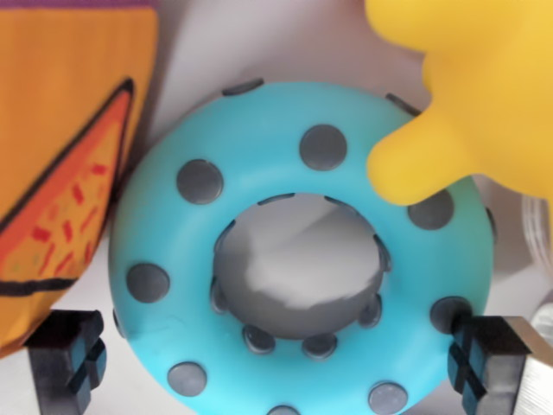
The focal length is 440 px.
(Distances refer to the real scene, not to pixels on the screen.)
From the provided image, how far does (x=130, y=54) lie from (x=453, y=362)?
0.091 m

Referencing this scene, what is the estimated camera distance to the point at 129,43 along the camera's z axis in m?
0.080

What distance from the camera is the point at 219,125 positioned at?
0.315 ft

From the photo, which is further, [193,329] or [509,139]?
[193,329]

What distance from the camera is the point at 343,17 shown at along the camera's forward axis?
0.108 meters

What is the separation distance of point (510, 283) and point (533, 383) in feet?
0.138

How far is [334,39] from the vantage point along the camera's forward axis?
0.109 metres

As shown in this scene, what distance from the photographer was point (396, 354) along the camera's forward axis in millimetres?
113

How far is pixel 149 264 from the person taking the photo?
0.338 ft

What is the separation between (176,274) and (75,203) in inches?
1.20

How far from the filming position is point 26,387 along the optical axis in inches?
3.56

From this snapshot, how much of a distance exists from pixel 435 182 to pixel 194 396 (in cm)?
7.4

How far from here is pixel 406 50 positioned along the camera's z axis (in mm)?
110

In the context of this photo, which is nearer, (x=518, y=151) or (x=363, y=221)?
(x=518, y=151)

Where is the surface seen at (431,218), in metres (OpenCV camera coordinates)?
(0.029, 0.002, 0.100)

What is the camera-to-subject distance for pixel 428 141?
80mm

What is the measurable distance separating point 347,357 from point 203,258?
4.3cm

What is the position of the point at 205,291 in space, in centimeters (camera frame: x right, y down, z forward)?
(-2.1, 2.0, 11.2)

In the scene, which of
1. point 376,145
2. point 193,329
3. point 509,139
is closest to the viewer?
point 509,139

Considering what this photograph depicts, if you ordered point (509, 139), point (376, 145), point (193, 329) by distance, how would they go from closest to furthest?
point (509, 139)
point (376, 145)
point (193, 329)

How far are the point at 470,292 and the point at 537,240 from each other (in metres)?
0.032

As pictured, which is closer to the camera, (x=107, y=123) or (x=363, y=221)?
(x=107, y=123)

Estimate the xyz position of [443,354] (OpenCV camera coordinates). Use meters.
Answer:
(0.034, 0.034, 0.111)
